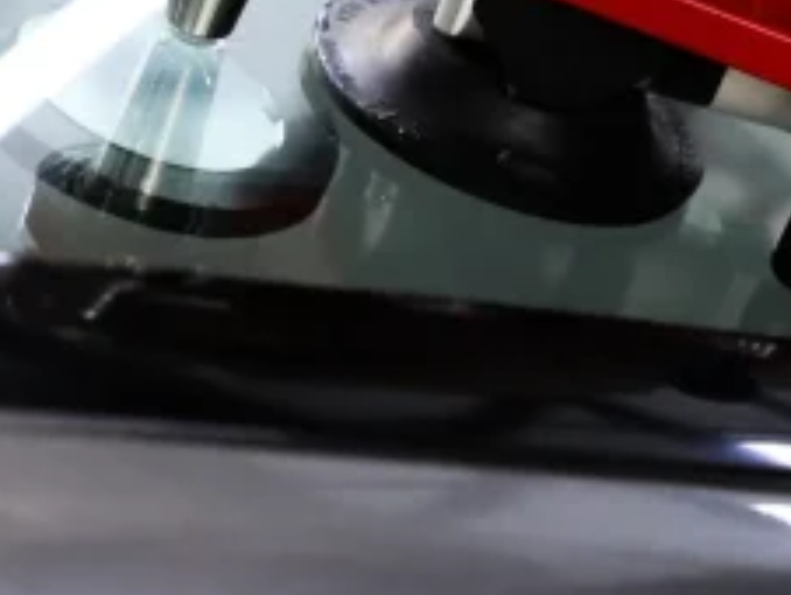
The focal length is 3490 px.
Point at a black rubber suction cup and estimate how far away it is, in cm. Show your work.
Location: (495, 124)
Opposite edges: (313, 36), (684, 201)
Size in pixels = √((684 - 313)² + (201 - 36)²) = 406 px
Real size ≈ 7.0 cm
Depth = focal length · real size / size in pixels = 3490 · 7.0 / 406 = 60.2 cm
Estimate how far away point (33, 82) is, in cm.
57.6
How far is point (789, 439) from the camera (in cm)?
54.0
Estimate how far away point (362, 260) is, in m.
0.56
